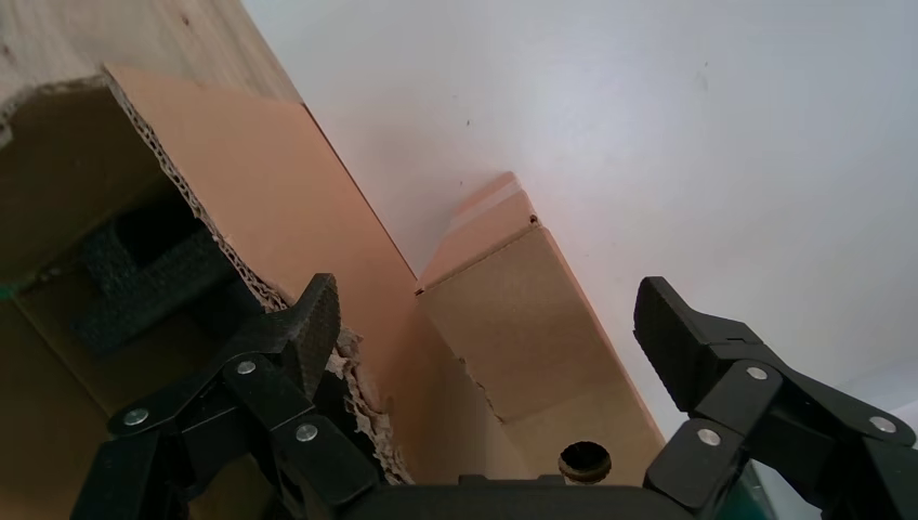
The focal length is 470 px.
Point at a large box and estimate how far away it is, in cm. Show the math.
Position in the image: (505, 303)
Edges: (479, 386), (595, 315)
Size in pixels = sqrt((595 - 479)**2 + (386 - 315)**2) = 136 px
Real size ~ 4.5 cm
Depth = focal length * real size / size in pixels = 470 * 4.5 / 136 = 15.6 cm
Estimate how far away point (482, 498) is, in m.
0.071
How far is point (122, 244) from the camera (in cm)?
33.6
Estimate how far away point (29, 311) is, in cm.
39.5
